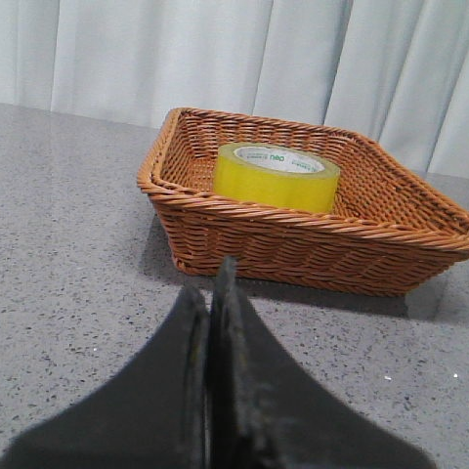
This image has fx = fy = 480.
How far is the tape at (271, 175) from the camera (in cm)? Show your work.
Physical span ≈ 10.5 cm
Opposite edges: (216, 166), (336, 186)
Span in the image = √((336 − 216)² + (186 − 166)²) = 122 px
Depth = focal length × physical span ÷ span in the image = 480 × 10.5 ÷ 122 = 41.3 cm
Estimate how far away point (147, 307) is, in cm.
29.3
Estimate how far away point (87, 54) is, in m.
0.732
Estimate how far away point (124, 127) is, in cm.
74.6
